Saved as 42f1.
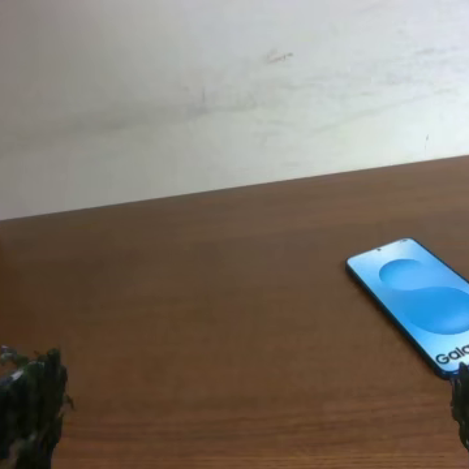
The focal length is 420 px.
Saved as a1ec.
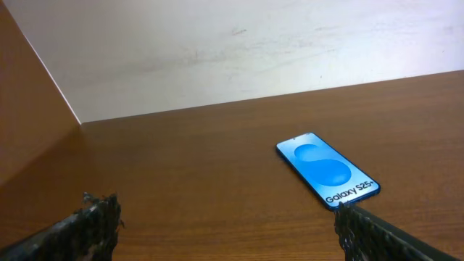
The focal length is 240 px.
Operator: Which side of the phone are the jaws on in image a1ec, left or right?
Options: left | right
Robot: left
